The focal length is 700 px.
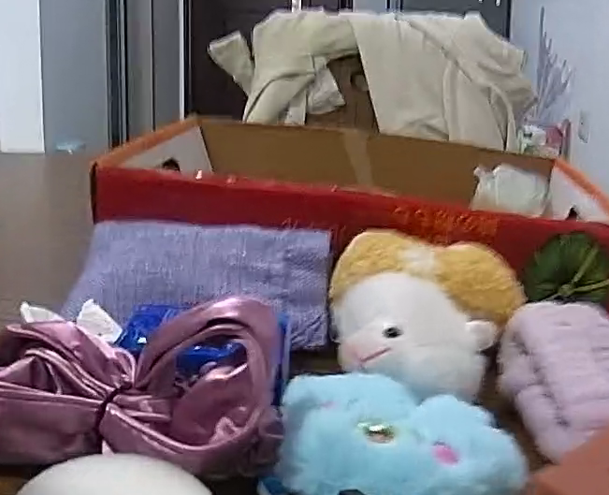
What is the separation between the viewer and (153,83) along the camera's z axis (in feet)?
14.649

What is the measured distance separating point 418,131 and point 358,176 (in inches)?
25.98

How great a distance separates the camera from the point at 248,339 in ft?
0.703

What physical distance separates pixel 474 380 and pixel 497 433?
1.78 inches

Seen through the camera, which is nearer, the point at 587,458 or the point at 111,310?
the point at 587,458

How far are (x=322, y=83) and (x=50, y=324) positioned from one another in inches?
42.09

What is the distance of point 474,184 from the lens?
0.602 metres

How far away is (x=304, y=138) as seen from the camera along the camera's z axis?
0.614m

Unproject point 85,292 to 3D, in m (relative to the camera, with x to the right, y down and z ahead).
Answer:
(-0.115, 0.023, 0.353)

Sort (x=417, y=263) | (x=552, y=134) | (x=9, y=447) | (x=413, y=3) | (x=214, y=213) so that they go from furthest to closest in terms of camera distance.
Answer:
(x=413, y=3), (x=552, y=134), (x=214, y=213), (x=417, y=263), (x=9, y=447)

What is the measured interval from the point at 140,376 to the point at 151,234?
15.9cm

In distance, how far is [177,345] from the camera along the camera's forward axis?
0.223 meters

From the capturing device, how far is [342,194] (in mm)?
396

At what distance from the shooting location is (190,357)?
0.238m

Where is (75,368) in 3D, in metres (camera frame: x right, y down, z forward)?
(-0.083, 0.044, 0.241)

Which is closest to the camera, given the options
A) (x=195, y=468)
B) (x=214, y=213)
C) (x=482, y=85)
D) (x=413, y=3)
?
(x=195, y=468)

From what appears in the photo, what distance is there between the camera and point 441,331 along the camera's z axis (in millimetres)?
286

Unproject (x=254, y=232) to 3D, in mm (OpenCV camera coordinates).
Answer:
(-27, -8, 379)

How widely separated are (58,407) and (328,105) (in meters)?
1.092

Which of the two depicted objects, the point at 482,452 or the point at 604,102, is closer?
the point at 482,452

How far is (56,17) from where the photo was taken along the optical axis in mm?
2885

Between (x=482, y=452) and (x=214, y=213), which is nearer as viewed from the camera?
(x=482, y=452)

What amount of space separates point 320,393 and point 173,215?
20.2cm
